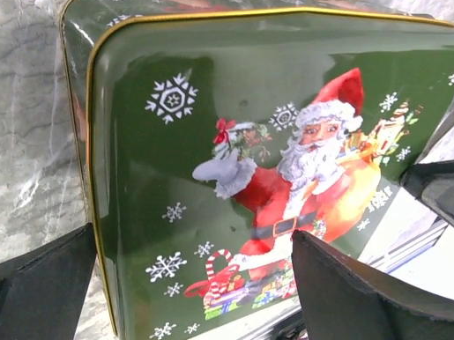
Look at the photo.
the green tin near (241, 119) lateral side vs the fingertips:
right
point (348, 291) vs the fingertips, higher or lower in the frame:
lower
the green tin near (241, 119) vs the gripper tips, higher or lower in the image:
higher
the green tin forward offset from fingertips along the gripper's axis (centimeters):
0.9
